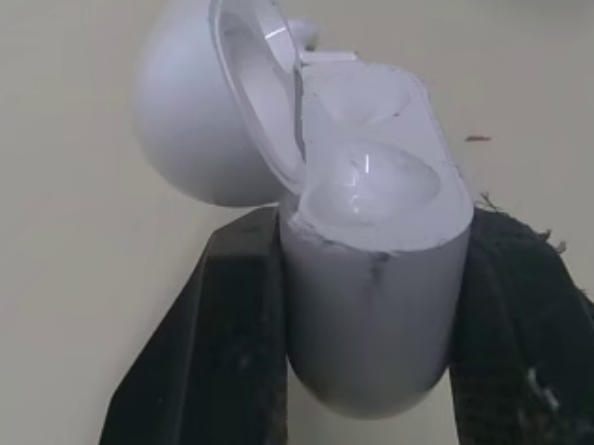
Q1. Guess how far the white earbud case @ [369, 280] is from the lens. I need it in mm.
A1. 73

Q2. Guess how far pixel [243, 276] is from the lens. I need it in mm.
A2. 75

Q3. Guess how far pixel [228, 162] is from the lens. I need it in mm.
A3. 82

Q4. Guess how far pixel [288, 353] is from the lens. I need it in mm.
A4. 87

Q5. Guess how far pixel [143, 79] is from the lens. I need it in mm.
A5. 82

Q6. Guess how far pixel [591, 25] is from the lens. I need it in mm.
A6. 247

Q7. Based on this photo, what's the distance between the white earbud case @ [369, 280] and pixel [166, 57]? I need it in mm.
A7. 33

